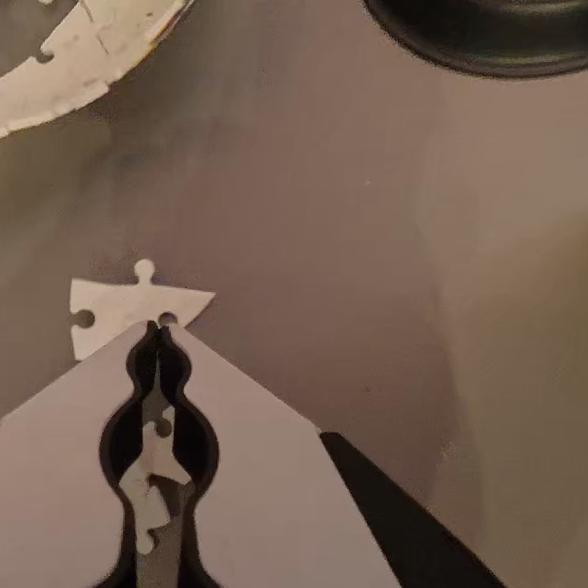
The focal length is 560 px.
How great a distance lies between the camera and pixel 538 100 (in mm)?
158

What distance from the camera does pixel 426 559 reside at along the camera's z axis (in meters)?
0.075

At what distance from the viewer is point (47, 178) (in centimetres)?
17.2

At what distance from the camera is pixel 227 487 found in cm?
8.1

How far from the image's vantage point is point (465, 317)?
0.153 metres

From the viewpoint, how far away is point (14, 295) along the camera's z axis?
6.59 inches

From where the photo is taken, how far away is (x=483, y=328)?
0.152 meters
